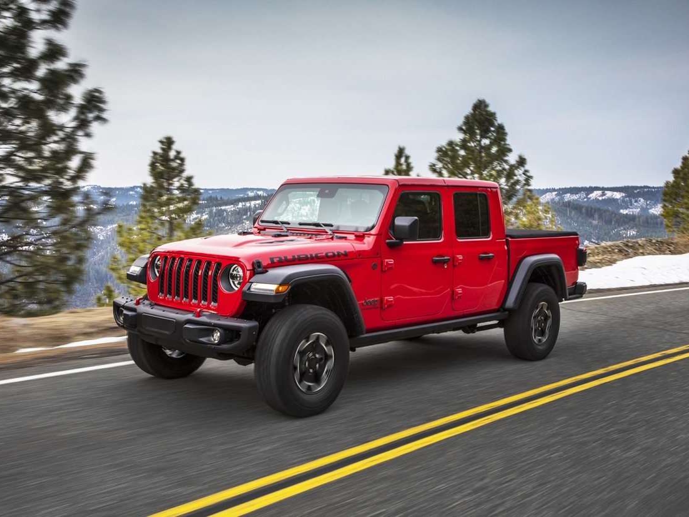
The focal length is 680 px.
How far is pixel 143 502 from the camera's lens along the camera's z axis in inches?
146

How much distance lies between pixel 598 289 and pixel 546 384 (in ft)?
30.6

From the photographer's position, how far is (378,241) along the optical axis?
586cm

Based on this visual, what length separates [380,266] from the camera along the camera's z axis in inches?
231

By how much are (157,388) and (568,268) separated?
16.1 ft

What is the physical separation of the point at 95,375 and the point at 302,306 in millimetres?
2526

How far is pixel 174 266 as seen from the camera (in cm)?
553

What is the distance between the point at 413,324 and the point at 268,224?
1706 mm

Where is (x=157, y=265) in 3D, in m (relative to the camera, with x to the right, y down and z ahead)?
(-1.61, 0.06, 5.84)

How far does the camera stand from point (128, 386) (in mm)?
6062

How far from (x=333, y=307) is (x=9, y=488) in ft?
9.04

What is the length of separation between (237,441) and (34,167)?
7155 millimetres

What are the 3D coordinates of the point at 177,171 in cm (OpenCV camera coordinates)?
(-783, -406, 3181)

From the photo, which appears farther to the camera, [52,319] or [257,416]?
[52,319]

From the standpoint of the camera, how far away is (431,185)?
6.52 meters

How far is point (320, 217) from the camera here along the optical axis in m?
6.36

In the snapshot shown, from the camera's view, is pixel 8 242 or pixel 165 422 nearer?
pixel 165 422

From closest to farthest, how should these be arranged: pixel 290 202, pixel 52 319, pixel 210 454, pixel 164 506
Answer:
pixel 164 506
pixel 210 454
pixel 290 202
pixel 52 319

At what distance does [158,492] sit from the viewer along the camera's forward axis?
3.84 meters

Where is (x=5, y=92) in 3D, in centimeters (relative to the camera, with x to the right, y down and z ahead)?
(-491, -240, 983)

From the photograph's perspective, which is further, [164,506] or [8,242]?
[8,242]

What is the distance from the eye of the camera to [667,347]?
8352mm

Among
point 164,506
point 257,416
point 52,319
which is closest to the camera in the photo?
point 164,506
